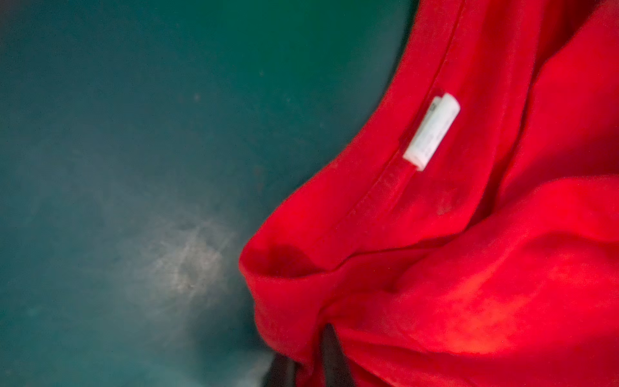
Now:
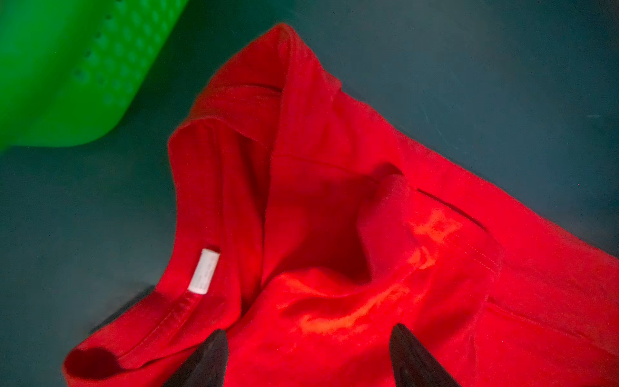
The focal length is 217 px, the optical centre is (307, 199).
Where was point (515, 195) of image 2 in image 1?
out of view
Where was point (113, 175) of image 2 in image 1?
out of view
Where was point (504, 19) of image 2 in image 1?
out of view
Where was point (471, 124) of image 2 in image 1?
out of view
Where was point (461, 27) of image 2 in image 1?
out of view
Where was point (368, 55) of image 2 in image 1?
out of view
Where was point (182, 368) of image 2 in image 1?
on the gripper
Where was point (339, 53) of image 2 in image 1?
out of view
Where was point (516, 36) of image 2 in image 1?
out of view
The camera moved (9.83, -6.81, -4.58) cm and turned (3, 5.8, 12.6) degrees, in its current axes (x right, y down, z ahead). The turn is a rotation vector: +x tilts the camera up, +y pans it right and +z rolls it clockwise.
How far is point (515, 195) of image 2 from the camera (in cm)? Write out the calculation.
Match in image 1: out of view, so can't triangulate
Depth ≈ 21.3 cm
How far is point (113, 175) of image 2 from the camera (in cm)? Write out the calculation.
Match in image 1: out of view, so can't triangulate
Depth ≈ 13.3 cm
